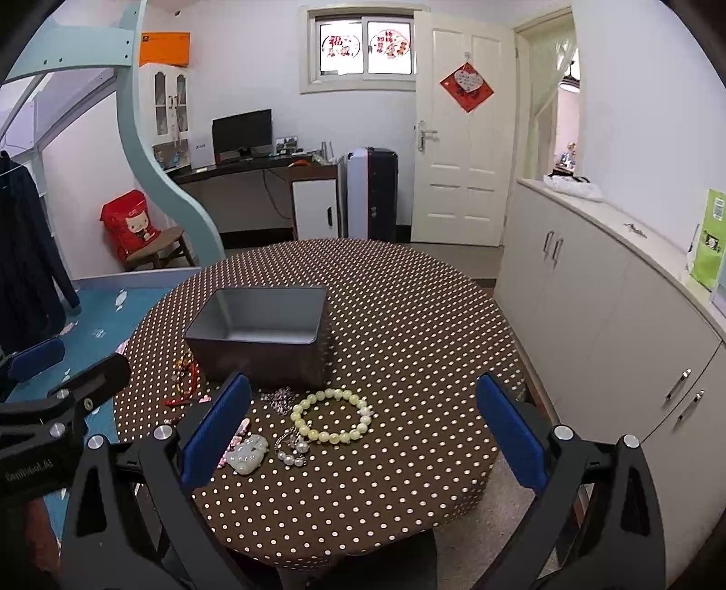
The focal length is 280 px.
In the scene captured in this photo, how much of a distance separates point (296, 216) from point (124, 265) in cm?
125.3

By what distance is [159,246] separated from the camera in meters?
1.406

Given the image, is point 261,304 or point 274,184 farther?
point 274,184

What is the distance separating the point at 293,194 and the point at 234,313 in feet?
4.701

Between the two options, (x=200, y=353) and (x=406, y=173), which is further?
(x=406, y=173)

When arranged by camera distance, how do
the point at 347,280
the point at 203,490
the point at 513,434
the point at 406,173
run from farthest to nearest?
the point at 406,173 > the point at 347,280 > the point at 203,490 > the point at 513,434

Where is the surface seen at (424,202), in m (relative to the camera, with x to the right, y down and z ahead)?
(0.491, -0.752, 2.128)

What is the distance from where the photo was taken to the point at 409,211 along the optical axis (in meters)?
2.255

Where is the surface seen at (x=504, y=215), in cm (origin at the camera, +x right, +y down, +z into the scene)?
(122.2, -69.9, 214.2)

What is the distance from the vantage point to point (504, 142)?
1.791 m

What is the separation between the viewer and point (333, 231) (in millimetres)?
1732

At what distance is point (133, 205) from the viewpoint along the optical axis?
4.459ft

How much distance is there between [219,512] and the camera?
0.504 feet

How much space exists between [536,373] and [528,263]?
1.577ft

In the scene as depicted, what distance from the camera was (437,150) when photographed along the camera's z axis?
1885 mm

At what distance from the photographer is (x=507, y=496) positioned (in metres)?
0.637

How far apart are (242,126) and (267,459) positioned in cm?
227.7
